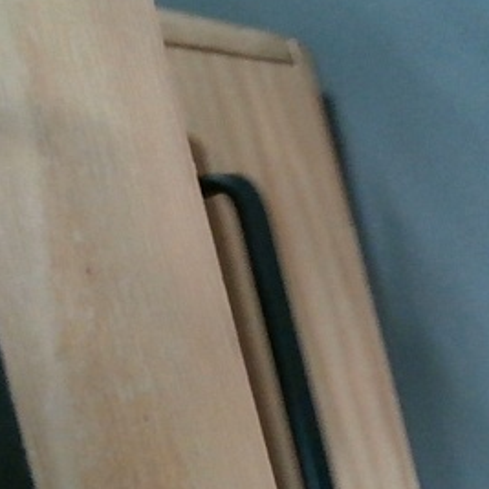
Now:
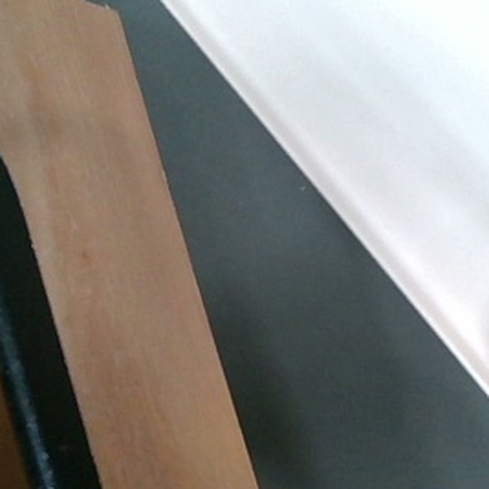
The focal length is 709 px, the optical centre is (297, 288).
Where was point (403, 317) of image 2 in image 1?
out of view
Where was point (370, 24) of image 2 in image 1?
out of view
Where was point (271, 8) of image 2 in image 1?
out of view
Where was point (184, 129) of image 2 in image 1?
out of view
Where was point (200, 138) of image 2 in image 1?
out of view
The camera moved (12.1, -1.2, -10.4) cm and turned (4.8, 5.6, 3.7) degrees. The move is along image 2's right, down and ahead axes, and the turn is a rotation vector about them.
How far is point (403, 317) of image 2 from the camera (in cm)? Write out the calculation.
Same point in image 1: out of view, so can't triangulate
Depth ~ 39.3 cm
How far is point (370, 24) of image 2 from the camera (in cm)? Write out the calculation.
Same point in image 1: out of view, so can't triangulate
Depth ~ 38.0 cm
